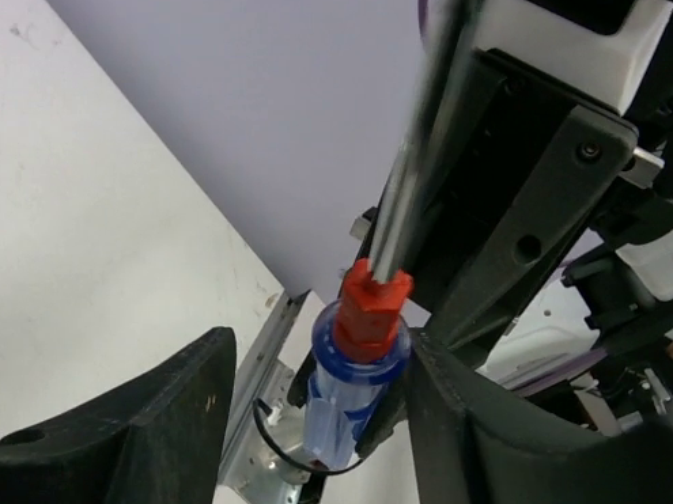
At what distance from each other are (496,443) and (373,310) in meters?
0.055

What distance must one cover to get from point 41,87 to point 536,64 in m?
0.586

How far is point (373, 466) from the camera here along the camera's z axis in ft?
2.327

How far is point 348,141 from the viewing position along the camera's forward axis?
0.739 meters

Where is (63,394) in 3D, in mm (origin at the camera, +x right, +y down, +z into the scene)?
(-211, 110, 402)

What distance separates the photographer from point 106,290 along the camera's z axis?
1.643 feet

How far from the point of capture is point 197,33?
71.9 centimetres

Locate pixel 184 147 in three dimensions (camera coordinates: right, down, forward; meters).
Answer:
(-0.221, -0.151, 0.776)

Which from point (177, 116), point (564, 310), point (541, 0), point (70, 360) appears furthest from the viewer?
point (177, 116)

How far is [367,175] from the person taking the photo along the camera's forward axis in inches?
29.56

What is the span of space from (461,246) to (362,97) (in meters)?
0.559

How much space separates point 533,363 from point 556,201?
391 mm

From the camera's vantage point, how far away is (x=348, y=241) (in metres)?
0.790

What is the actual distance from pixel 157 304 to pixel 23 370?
6.65 inches

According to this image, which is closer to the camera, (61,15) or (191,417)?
(191,417)

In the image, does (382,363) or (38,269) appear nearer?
(382,363)

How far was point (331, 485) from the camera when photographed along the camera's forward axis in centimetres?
60.9

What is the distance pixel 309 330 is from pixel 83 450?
709mm

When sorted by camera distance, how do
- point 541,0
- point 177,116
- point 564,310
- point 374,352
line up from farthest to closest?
point 177,116, point 564,310, point 541,0, point 374,352

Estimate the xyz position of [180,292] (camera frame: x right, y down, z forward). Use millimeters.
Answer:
(-174, 46, 589)

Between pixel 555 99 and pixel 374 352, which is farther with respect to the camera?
pixel 555 99

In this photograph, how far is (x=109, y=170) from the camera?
1.976ft

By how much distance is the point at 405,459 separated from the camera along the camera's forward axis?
794 mm
